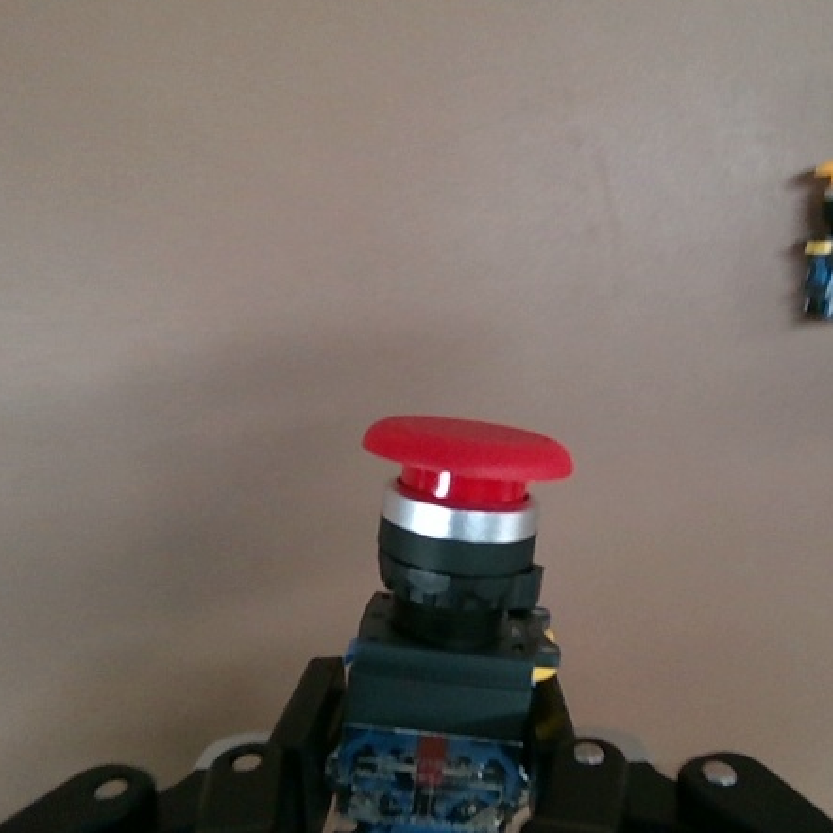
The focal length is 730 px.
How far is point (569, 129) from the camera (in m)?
0.36
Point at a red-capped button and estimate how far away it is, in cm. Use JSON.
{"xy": [459, 461], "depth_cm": 12.6}
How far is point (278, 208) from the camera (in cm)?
36.7
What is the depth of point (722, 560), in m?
0.41
